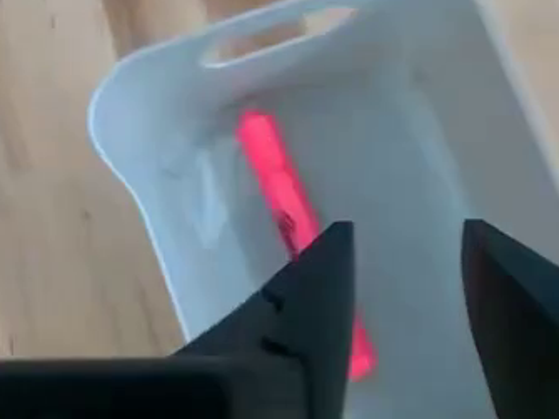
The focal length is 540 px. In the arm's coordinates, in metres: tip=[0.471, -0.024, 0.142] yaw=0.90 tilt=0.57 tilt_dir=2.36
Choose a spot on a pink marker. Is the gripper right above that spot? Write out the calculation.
Pink marker: at (294, 219)
Going straight down, the gripper lands at: (360, 253)
Gap right in the picture ≈ -0.030 m
Gap up in the picture ≈ 0.015 m
Picture right, in the arm's axes = (cos(yaw), sin(yaw)) = (cos(0.90), sin(0.90)) = (0.622, 0.783)
Picture up, in the arm's axes = (-sin(yaw), cos(yaw)) = (-0.783, 0.622)
Move = gap right · picture right + gap up · picture up = -0.030 · (0.622, 0.783) + 0.015 · (-0.783, 0.622) = (-0.030, -0.014) m
Target = tip + move = (0.471, -0.024) + (-0.030, -0.014) = (0.441, -0.038) m
Length of the move = √((-0.030)² + (-0.014)²) = 0.033 m
Lined up (within 0.02 m)? 0.033 ≥ 0.02, so no
